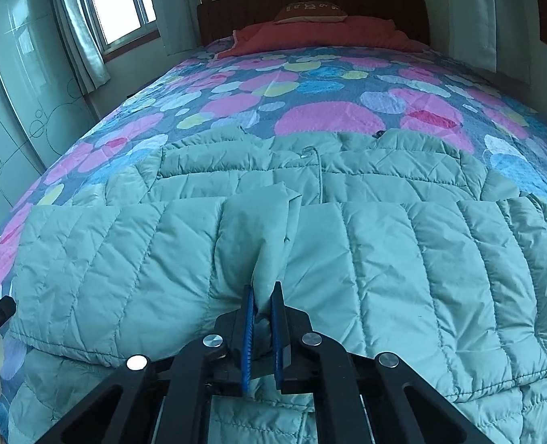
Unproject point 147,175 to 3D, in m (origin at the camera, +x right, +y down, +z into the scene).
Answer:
(-0.145, -0.055, 0.257)

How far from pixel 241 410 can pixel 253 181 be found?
17.6 centimetres

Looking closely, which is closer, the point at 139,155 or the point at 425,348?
the point at 425,348

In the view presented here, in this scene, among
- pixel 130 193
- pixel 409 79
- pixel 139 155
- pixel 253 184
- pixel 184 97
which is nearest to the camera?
pixel 253 184

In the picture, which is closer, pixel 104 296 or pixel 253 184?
pixel 104 296

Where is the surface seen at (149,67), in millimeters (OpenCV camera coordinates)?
(-963, -1243, 1502)

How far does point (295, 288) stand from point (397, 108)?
35.2cm

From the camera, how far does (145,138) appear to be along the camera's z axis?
15.75 inches

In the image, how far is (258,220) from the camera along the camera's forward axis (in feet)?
0.464

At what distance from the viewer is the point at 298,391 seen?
64 mm

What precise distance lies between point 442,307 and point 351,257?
0.229 feet

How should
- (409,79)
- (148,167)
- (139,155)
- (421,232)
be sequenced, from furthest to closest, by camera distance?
(409,79), (139,155), (148,167), (421,232)

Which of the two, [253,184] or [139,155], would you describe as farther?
[139,155]

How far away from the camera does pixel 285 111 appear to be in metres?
0.365

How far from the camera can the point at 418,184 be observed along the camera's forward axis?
197mm

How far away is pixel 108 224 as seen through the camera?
0.578ft

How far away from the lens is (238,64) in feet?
2.521

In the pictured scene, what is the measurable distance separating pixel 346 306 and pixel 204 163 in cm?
19.1

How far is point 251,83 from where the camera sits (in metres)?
0.527

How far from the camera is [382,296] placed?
12.8 cm

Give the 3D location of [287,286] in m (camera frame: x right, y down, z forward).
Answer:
(0.008, 0.037, 0.141)

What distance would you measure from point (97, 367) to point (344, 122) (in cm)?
37.6

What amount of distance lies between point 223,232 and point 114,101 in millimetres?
2375
